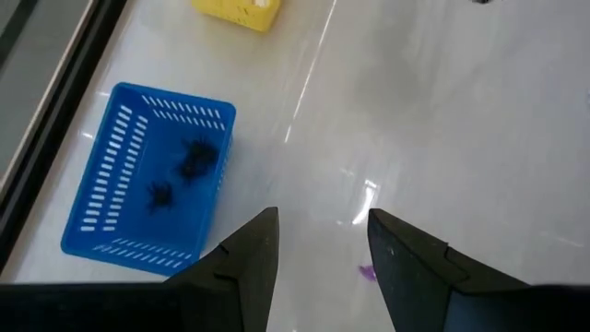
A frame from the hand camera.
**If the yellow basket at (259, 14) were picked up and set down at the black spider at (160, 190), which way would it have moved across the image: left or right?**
left

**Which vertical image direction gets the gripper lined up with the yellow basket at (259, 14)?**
up

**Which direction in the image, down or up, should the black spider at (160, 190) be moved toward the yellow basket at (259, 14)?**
up

